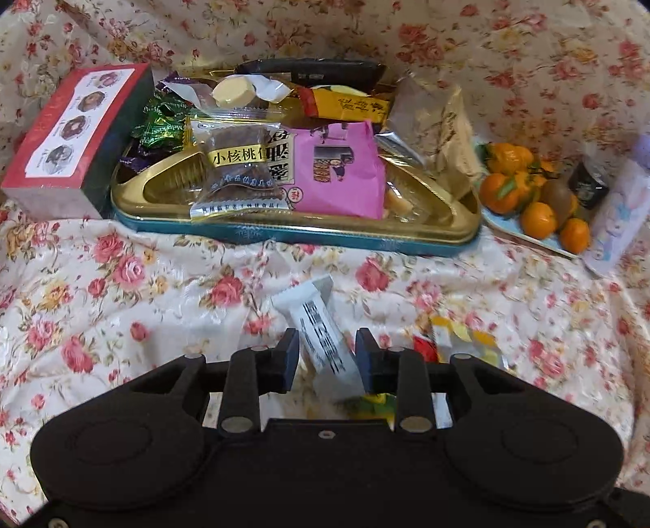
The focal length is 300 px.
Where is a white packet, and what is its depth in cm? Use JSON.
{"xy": [337, 380], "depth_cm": 16.7}
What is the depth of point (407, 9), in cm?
18.9
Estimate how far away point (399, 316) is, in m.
0.210
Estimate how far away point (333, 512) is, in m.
0.038
